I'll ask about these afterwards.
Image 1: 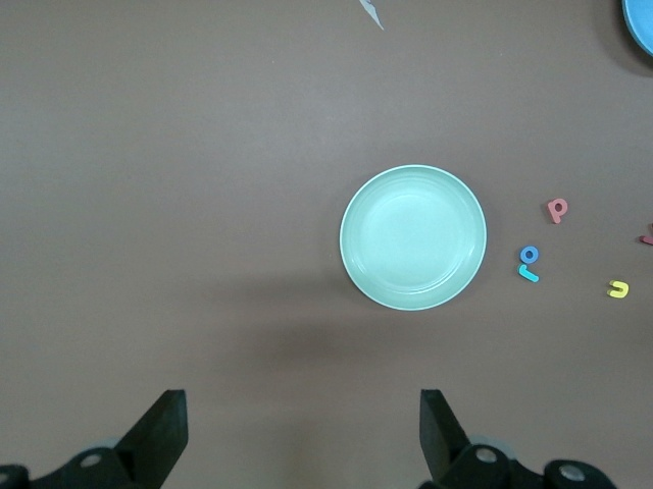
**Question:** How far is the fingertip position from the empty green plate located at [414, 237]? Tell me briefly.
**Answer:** 41 cm, roughly.

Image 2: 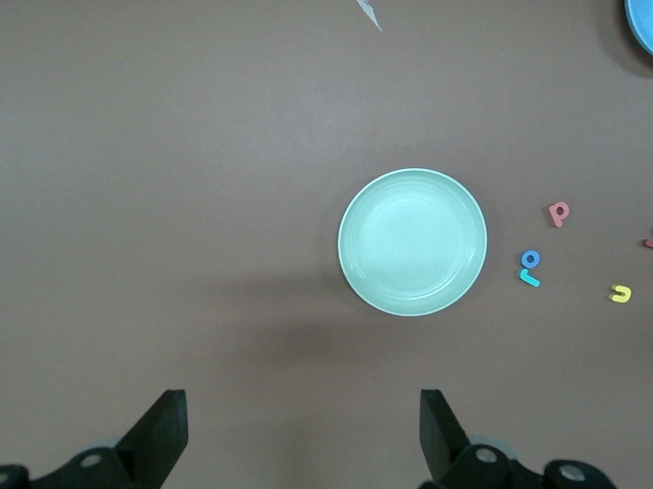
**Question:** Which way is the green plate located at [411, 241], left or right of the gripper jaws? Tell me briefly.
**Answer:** Right!

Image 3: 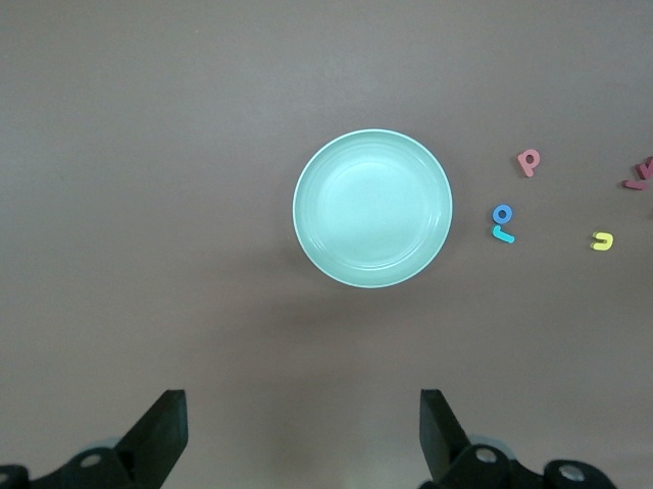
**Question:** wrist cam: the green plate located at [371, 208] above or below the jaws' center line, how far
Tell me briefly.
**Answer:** 8 cm up in the wrist view.

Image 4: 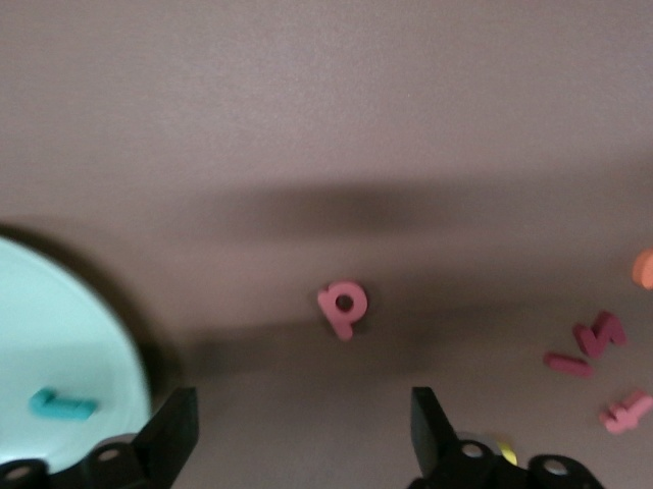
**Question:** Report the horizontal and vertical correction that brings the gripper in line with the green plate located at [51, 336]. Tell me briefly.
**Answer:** Adjust 15 cm left and 1 cm up.

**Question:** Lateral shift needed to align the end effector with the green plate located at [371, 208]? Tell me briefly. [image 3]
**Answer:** About 6 cm right, I think.

